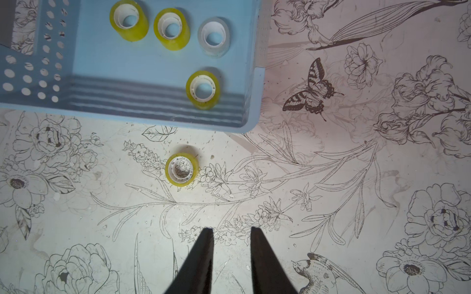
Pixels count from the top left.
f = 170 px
Q: For grasp planning: is the width of the yellow tape roll at [182, 166] more than 7 centimetres? Reply YES or NO.
A: NO
Q: Would the gripper, opening to 2 centimetres, be too small for the whitish tape roll at [213, 25]? Reply YES or NO.
A: YES
Q: Down or up in the picture: which way must the whitish tape roll at [213, 25] go to end up at the yellow tape roll at [182, 166]?
A: down
